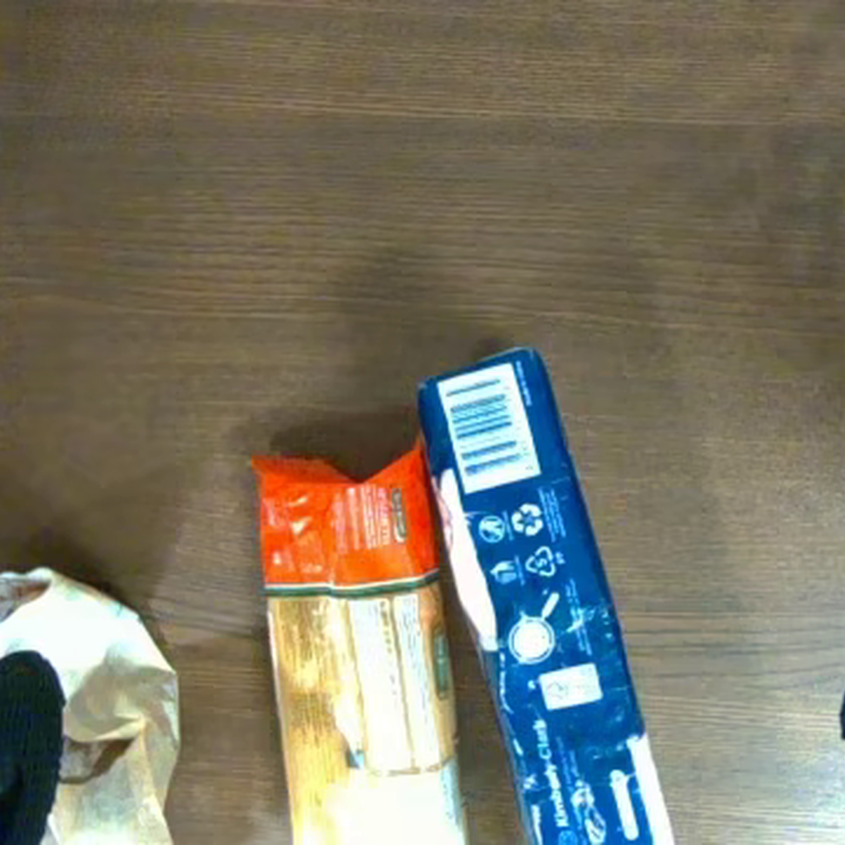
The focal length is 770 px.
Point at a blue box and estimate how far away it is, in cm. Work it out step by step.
Location: (519, 543)
Edge pixels: (472, 629), (608, 591)
Apparent size = sqrt((608 - 472)^2 + (629 - 591)^2) = 141 px
True size: about 5.5 cm
Distance from the camera = focal length * true size / apparent size = 770 * 5.5 / 141 = 30.0 cm
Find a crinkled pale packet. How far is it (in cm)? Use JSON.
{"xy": [36, 611], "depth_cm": 33.3}
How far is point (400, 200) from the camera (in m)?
0.387
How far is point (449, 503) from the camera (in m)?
0.303
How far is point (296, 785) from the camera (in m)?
0.350
